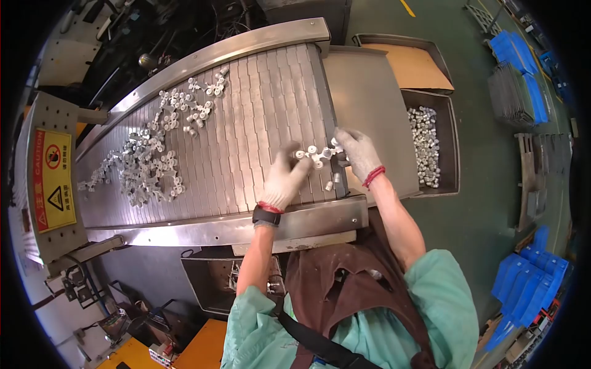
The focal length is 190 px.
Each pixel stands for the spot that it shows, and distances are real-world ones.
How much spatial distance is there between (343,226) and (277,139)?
0.299 metres

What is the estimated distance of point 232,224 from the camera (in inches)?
20.61

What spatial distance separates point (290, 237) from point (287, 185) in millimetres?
194

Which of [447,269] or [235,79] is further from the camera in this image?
[235,79]

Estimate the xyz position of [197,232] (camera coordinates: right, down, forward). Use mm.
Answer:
(-318, 145, 537)

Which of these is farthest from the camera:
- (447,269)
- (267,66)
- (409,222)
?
(267,66)

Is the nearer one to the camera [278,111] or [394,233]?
[394,233]

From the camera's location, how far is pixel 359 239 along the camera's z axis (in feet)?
1.699

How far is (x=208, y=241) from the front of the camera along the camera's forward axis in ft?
1.769

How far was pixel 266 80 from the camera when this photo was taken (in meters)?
0.501

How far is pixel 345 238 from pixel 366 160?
24.6cm

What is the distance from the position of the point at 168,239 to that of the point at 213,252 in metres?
0.368

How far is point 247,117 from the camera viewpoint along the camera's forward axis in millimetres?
519

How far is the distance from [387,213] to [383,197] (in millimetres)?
36

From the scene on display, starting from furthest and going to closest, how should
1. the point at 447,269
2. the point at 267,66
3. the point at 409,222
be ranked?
the point at 267,66
the point at 409,222
the point at 447,269

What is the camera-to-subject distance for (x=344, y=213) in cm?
48.9

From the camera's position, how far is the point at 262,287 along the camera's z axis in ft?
1.207

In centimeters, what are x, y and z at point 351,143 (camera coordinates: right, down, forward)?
(12.2, -9.7, 40.1)

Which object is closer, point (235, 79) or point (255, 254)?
point (255, 254)

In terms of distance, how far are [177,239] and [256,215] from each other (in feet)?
1.225

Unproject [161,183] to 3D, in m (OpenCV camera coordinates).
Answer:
(-0.501, -0.015, 0.569)

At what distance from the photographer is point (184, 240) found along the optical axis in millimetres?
545

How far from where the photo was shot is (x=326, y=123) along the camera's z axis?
497mm
